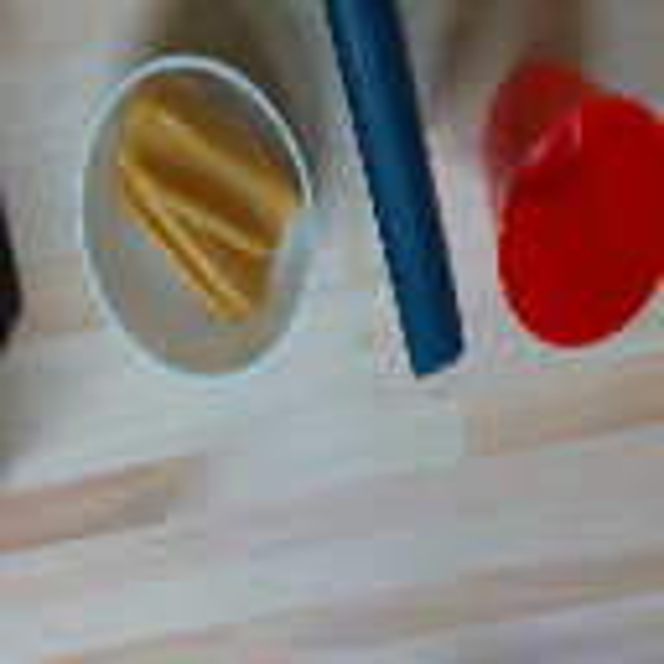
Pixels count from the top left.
> please estimate depth for the spot at pixel 293,625
Round it. Don't use digits.
Forty-four centimetres.
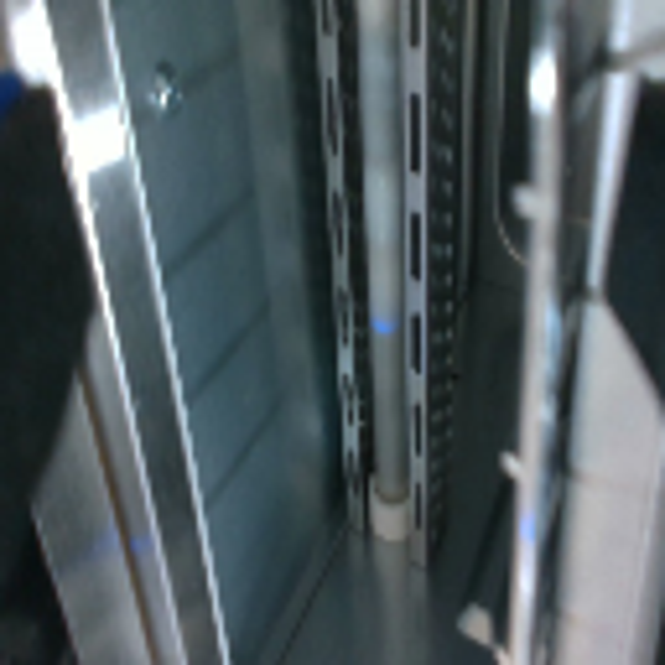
> please estimate depth for the spot at pixel 345,636
Round it. Don't use digits.
Nineteen centimetres.
